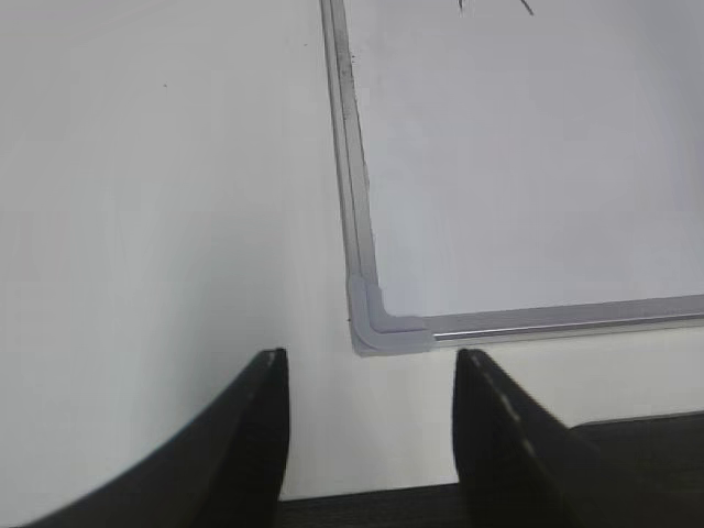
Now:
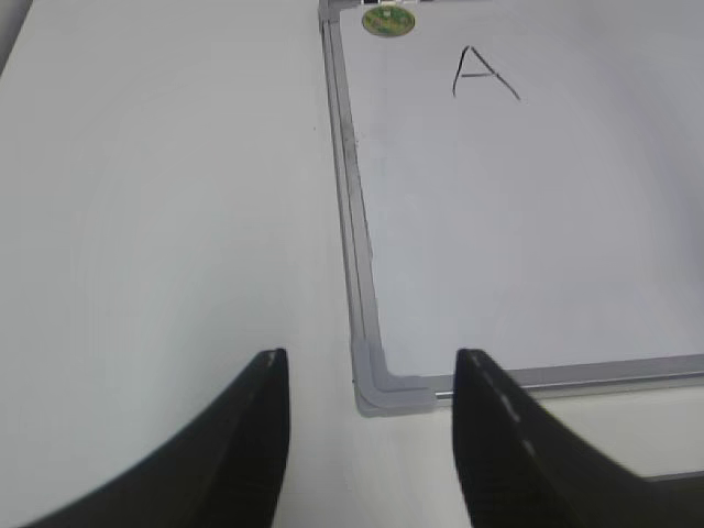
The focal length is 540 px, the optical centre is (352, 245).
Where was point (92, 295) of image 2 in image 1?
[70, 227]
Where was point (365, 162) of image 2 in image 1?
[362, 82]
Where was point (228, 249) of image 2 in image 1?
[214, 178]
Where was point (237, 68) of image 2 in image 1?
out of view
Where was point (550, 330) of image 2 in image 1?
[553, 268]
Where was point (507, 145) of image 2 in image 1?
[517, 65]
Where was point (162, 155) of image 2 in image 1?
[137, 70]
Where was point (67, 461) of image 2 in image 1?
[54, 400]
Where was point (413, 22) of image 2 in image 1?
out of view
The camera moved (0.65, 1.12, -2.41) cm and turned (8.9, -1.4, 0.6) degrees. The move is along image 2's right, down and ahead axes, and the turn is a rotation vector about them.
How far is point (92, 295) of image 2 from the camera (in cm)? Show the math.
In image 1: (70, 227)
Lens distortion: small
With the camera's turn undone = (70, 227) rotated by (-8.9, 1.4, -0.6) degrees = (85, 314)
Disparity in y = 314 - 295 = 19 px
Pixels from centre = 314 - 245 = 69 px
Depth = (focal length × move down - pixels from centre × move ahead) / disparity = (540 × 1.12 - 69 × (-2.41)) / 19 = (604.8 - (-166.29)) / 19 = 771.09 / 19 = 40.6 cm
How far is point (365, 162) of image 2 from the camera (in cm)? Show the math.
In image 1: (362, 82)
Lens distortion: small
With the camera's turn undone = (362, 82) rotated by (-8.9, 1.4, -0.6) degrees = (373, 170)
Disparity in x = 373 - 365 = 8 px, too small to triangulate
Estimated depth ≈ 47.0 cm
